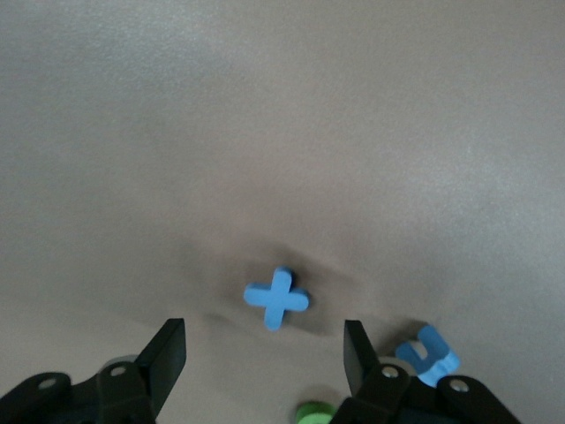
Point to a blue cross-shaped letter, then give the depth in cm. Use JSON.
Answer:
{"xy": [276, 297], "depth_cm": 15.4}

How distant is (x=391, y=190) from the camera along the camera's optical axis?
0.499ft

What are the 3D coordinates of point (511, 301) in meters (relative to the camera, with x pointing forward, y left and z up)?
(0.162, -0.108, -0.041)

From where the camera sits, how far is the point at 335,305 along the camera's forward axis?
0.541 feet

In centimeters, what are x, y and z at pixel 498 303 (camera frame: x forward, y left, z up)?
(16.3, -10.2, -4.2)

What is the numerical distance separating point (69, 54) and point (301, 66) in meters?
0.098

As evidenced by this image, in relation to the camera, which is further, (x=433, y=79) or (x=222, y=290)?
(x=222, y=290)

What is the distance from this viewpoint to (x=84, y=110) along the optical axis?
0.483 feet

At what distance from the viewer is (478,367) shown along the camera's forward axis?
17.0 cm

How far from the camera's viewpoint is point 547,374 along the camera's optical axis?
170 millimetres

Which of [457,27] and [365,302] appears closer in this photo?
[457,27]

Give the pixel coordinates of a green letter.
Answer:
(310, 413)

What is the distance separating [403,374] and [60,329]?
0.164 m

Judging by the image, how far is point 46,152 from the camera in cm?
15.2

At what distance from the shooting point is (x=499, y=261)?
15.8 cm

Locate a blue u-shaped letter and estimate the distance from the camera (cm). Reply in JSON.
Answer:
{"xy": [428, 356], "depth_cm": 15.5}

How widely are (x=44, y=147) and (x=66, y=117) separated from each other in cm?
1.8

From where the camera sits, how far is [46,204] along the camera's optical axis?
6.18 inches

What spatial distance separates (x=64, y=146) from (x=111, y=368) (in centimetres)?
10.0
